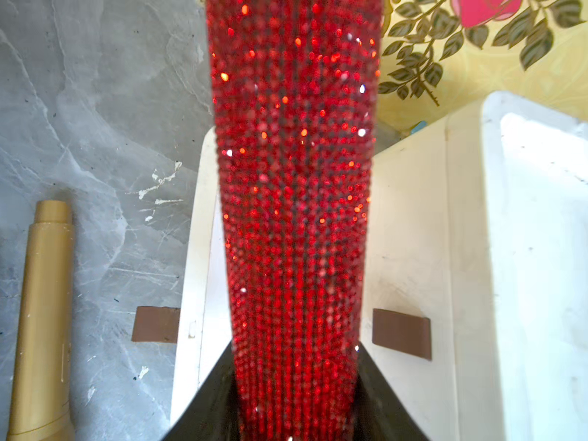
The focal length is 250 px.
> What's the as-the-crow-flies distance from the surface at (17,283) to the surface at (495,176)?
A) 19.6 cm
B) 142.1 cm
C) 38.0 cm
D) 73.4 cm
C)
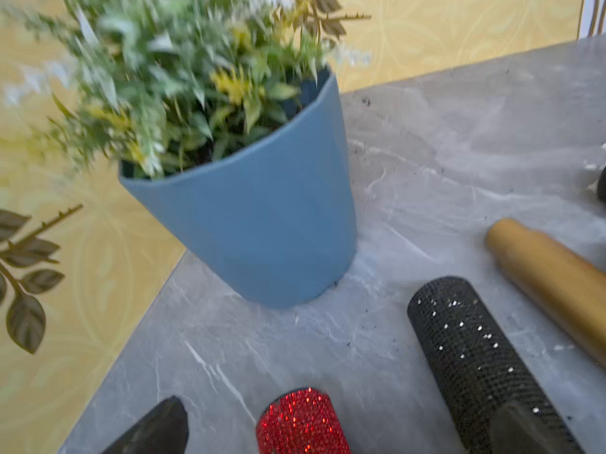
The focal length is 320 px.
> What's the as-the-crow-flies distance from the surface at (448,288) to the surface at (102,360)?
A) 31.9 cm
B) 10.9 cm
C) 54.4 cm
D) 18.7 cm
A)
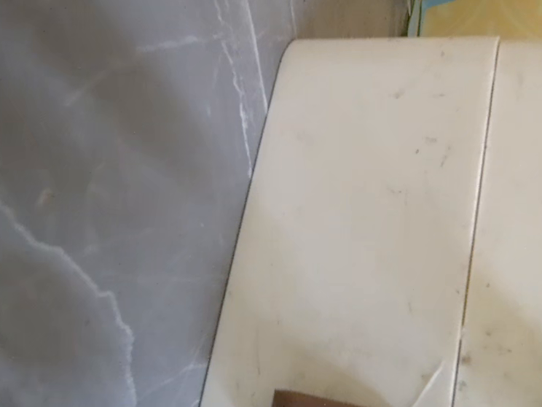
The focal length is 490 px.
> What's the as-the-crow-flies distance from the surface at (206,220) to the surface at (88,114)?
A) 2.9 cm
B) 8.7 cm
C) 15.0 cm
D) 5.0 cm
D)
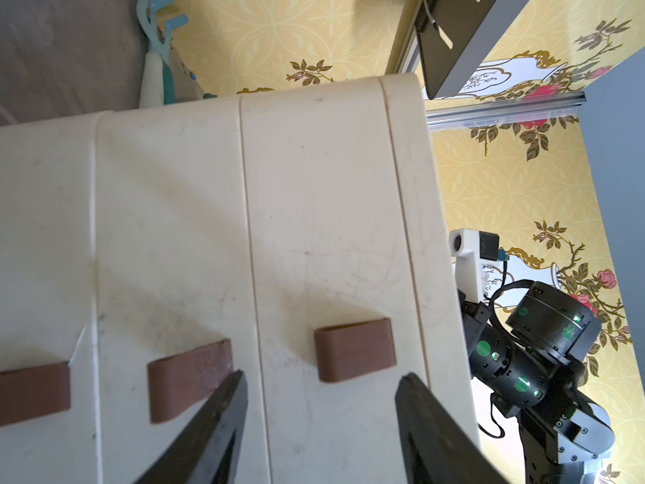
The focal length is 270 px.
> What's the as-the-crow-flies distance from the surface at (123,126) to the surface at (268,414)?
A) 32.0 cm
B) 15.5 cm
B)
